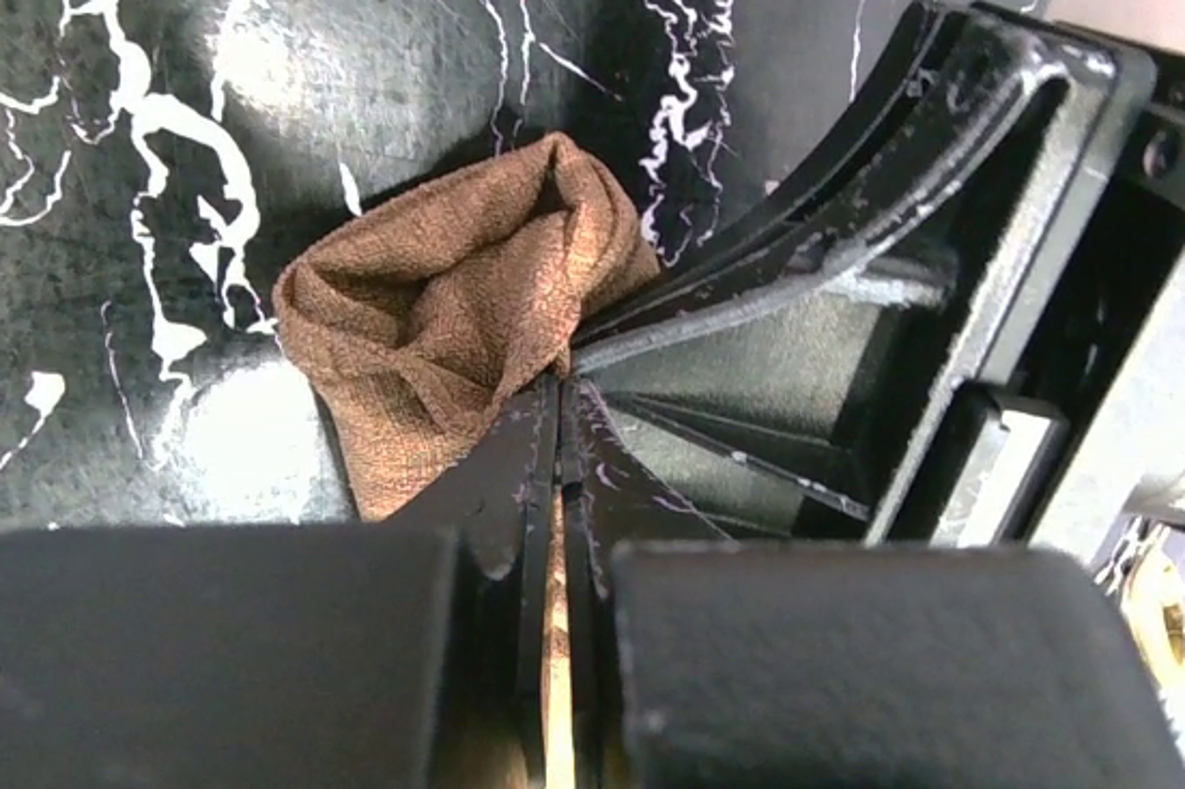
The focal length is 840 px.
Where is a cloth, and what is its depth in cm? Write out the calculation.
Position in the image: (426, 310)
Edges: (326, 400), (610, 174)
Span in the image = sqrt((610 - 326)**2 + (400 - 174)**2) = 363 px
Actual span ~ 6.5 cm
Depth = focal length * actual span / span in the image = 840 * 6.5 / 363 = 15.0 cm
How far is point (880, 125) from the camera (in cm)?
14.1
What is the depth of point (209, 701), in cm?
3.0
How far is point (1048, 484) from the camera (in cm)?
11.9
